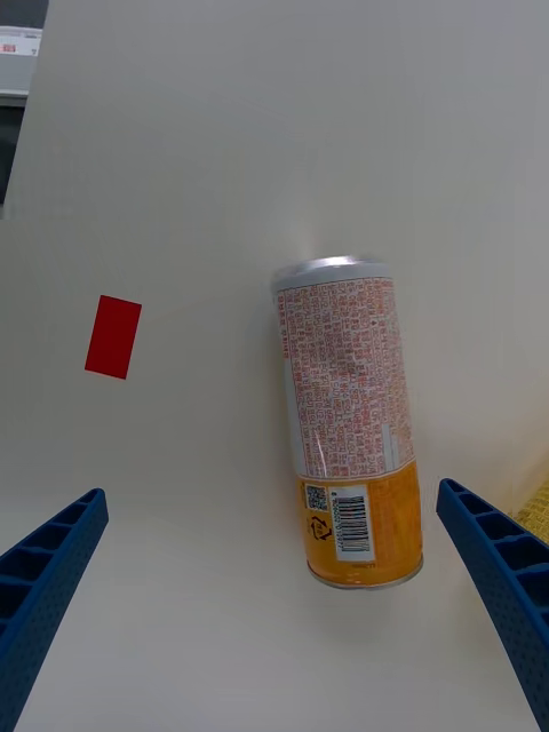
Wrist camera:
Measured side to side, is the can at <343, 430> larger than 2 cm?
Yes.
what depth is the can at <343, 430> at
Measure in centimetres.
About 17 cm.
